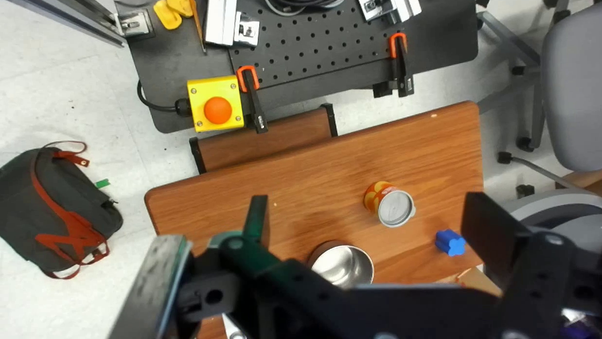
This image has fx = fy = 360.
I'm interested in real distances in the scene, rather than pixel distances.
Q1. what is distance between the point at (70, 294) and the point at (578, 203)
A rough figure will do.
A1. approx. 72 inches

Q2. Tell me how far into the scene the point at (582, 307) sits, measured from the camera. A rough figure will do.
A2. approx. 4 inches

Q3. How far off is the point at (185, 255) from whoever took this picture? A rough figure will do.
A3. approx. 4 inches

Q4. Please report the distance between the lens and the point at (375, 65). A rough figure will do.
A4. approx. 25 inches

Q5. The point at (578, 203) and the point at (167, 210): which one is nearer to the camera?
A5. the point at (167, 210)

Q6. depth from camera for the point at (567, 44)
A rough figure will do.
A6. approx. 41 inches

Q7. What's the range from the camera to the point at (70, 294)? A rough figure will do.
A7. approx. 51 inches

